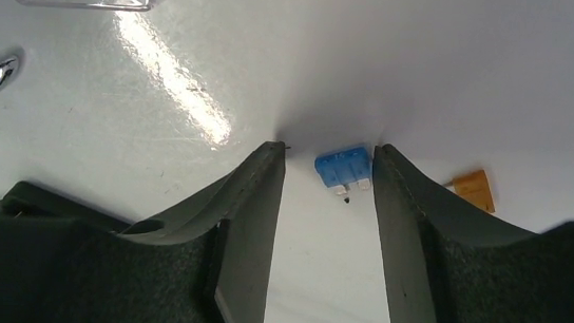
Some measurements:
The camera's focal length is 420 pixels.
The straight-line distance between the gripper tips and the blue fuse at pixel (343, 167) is 0.012 metres.
